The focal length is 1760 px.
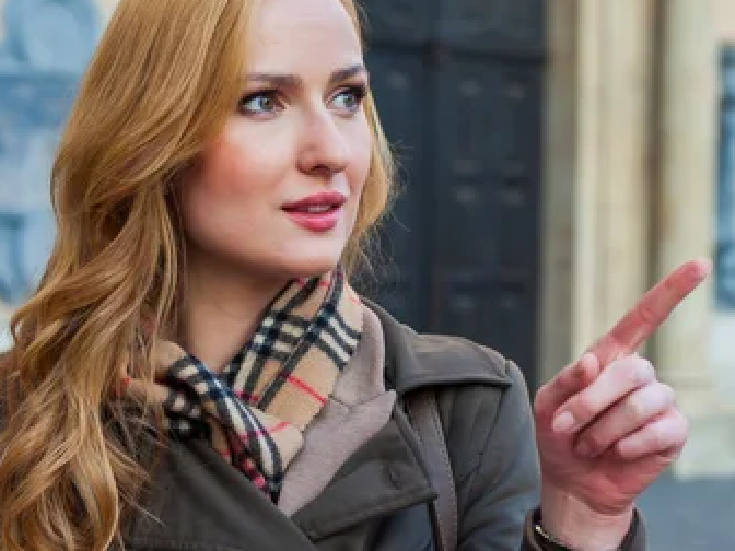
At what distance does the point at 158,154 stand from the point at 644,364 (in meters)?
0.64

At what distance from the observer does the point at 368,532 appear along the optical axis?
6.08ft

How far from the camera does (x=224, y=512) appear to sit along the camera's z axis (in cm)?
182

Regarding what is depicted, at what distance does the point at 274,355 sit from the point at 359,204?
0.30 meters

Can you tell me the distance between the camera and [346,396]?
1.92 meters

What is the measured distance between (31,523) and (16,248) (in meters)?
7.10

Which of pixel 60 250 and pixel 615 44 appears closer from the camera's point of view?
pixel 60 250

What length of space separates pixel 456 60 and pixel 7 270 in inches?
131

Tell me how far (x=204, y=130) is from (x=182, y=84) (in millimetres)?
55

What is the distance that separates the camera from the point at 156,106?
191 cm

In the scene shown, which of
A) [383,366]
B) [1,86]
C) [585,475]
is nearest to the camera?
[585,475]

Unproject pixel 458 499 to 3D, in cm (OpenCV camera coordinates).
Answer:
(10, 24, 188)

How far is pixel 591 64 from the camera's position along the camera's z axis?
11.0m

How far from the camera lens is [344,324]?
1.97 metres

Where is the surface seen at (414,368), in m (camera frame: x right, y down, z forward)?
(0.05, 0.10, 1.93)

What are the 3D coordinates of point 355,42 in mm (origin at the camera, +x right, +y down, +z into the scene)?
(-13, -260, 1973)

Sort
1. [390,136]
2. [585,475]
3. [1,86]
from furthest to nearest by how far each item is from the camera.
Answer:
[390,136] > [1,86] > [585,475]

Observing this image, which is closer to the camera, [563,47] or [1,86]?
[1,86]

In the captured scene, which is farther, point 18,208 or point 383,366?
point 18,208

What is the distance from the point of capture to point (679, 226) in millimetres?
10954

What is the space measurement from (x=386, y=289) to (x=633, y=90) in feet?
6.79

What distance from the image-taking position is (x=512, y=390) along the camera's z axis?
1934 mm

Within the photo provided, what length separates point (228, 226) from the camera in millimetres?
1948
